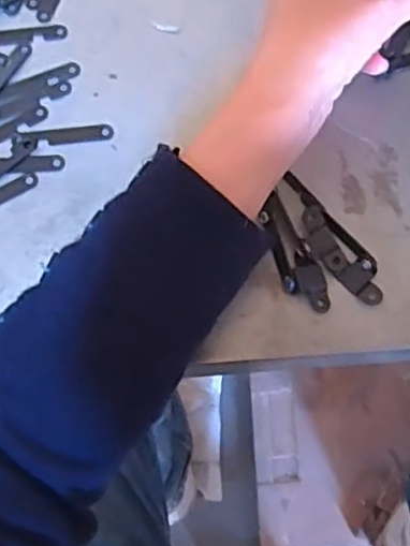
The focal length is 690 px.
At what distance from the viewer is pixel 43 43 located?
1.287 ft

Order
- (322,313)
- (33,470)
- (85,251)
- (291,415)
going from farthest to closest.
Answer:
(291,415) > (322,313) > (85,251) > (33,470)

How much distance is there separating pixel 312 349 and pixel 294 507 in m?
0.836

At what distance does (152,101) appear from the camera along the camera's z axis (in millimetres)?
376

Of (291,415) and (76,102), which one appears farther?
(291,415)

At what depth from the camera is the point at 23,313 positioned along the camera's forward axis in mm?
298

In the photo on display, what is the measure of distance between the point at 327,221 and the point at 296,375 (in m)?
0.827

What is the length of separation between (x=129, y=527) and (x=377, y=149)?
33.7 centimetres

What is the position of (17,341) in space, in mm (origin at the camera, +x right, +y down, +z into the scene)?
(-78, 29, 292)

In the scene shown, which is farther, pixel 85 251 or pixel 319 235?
pixel 319 235

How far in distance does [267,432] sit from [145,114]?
83.7 centimetres

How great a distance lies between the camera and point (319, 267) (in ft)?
1.109

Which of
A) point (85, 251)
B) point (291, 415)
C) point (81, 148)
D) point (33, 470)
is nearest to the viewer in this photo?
point (33, 470)

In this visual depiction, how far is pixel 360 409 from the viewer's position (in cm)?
112.0

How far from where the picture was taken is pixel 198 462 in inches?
38.14

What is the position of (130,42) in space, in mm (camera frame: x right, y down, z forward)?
(-40, -126, 388)

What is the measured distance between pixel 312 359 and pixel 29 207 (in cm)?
16.5

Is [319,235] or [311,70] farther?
[319,235]

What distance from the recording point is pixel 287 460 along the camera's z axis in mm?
1107

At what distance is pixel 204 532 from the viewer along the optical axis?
110.5 cm

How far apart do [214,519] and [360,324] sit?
86.3 centimetres

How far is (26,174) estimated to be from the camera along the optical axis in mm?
368

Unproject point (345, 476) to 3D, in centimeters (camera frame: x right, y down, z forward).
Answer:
(22.9, 33.4, 109.2)
